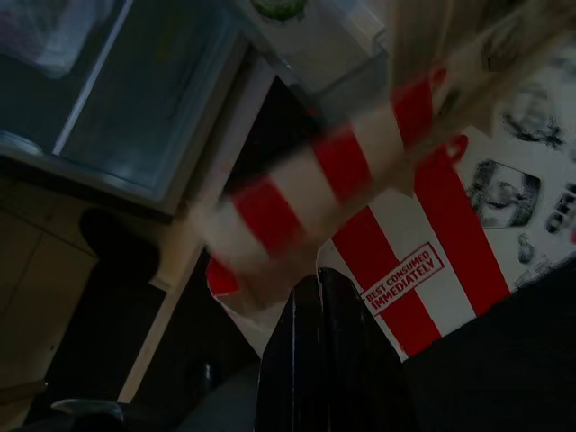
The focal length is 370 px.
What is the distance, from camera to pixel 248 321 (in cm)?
11.4

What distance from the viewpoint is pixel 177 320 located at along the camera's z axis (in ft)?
2.043

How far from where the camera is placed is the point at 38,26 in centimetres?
39.3

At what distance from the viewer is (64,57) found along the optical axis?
41.9 cm

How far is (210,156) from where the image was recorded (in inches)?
24.84

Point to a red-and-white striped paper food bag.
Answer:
[424,226]

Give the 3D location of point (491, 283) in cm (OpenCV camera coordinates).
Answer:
(8.7, 3.1, 15.6)

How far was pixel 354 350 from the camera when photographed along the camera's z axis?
7.2cm

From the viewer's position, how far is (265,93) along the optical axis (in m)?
0.621

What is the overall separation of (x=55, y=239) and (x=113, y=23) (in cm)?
46.6

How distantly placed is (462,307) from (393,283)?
36mm

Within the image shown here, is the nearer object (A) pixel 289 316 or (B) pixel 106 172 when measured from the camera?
(A) pixel 289 316

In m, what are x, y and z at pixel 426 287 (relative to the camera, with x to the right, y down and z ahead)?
(0.056, 0.031, 0.150)

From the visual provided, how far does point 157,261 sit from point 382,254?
579 millimetres

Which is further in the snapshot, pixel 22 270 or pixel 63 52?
pixel 22 270

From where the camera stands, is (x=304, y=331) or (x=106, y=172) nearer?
(x=304, y=331)

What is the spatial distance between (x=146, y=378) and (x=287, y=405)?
66.3 centimetres

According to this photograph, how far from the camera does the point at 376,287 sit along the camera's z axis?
0.143 metres
